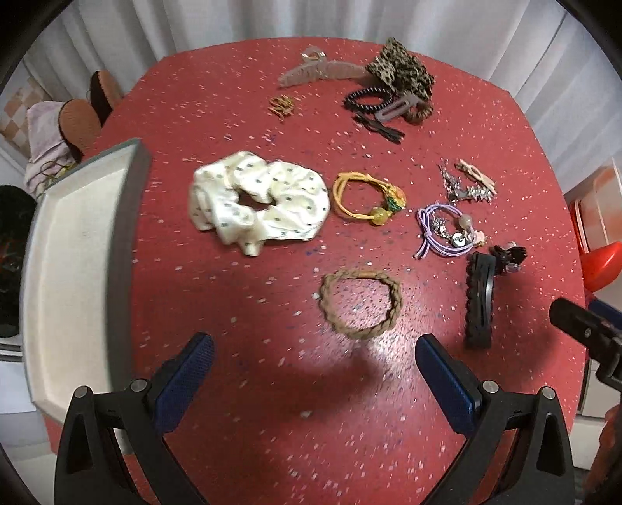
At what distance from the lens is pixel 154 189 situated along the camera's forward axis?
192mm

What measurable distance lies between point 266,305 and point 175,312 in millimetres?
75

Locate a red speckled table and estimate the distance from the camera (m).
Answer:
(253, 350), 0.159 m

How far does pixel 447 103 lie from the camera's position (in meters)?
0.242

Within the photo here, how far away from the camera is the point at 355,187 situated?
194 millimetres

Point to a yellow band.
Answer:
[367, 196]

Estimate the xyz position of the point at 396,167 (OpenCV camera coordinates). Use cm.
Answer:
(7.7, -9.2, 20.2)

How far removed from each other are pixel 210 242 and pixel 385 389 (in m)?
0.174

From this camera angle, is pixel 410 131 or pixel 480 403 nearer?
pixel 480 403

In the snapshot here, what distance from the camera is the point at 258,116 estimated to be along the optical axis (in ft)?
0.712

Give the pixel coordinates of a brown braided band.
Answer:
[362,303]

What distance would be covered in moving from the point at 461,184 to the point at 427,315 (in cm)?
14.0

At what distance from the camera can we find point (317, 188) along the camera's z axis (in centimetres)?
17.2

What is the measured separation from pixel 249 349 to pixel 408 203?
172mm

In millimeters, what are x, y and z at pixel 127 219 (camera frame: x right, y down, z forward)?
(-167, -42, 166)

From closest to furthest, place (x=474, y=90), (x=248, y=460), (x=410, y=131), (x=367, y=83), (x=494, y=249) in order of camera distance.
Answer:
1. (x=248, y=460)
2. (x=494, y=249)
3. (x=410, y=131)
4. (x=367, y=83)
5. (x=474, y=90)

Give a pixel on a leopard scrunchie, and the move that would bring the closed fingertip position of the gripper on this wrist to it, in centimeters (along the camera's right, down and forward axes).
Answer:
(402,74), offset (10.8, -26.8, 7.8)

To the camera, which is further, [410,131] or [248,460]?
[410,131]

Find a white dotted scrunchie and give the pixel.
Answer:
(257, 202)

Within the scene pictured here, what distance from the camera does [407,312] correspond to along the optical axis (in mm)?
168

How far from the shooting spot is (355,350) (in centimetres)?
16.0

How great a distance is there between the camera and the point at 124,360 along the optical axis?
13.9 centimetres

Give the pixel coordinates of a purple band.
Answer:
(447, 233)
